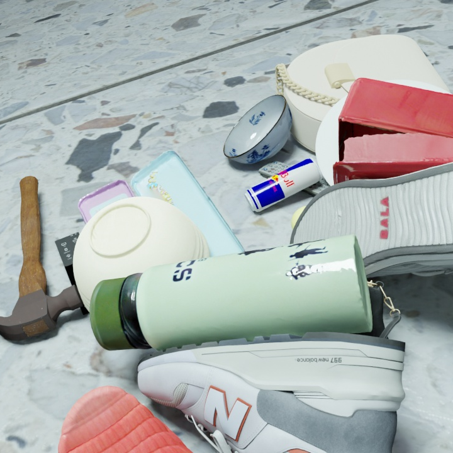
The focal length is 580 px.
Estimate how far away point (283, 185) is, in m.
0.711
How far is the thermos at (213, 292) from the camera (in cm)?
48.7
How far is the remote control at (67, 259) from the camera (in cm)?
70.9
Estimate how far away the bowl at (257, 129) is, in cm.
82.2
